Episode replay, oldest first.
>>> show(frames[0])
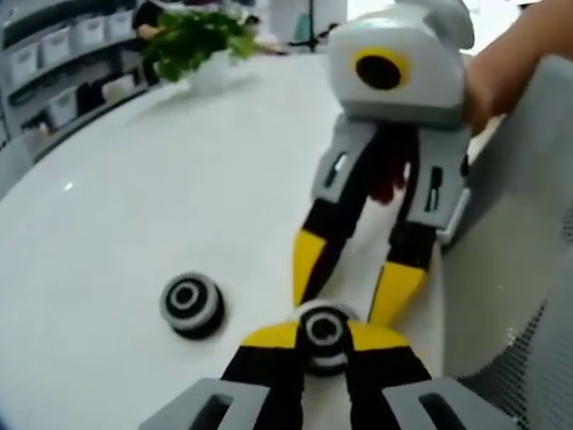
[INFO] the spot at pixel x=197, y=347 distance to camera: 13.8 cm.
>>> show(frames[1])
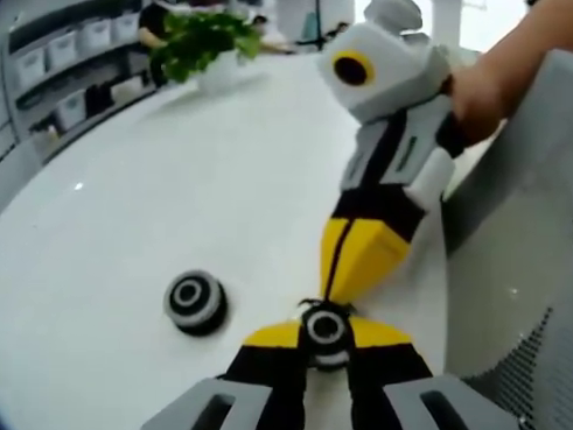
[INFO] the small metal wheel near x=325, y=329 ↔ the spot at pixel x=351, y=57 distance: 15.7 cm.
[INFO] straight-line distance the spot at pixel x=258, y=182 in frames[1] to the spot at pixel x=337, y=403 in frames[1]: 22.4 cm.
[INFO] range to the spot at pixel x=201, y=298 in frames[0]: 14.4 cm.
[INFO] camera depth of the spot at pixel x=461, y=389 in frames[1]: 4.2 cm.
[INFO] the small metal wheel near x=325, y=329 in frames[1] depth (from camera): 12.5 cm.
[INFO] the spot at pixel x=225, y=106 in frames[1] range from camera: 54.2 cm.
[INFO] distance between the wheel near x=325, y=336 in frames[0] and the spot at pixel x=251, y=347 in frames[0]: 5.5 cm.
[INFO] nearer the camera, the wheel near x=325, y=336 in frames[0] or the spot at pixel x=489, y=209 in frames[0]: The wheel near x=325, y=336 in frames[0].
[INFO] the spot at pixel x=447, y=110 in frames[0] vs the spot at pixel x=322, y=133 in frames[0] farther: The spot at pixel x=322, y=133 in frames[0].
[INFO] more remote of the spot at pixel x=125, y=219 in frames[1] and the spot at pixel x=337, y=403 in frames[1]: The spot at pixel x=125, y=219 in frames[1].
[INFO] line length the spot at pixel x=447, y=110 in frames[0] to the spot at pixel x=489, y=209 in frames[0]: 12.3 cm.
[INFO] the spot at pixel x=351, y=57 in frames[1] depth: 12.0 cm.
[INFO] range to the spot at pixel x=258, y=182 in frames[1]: 27.0 cm.
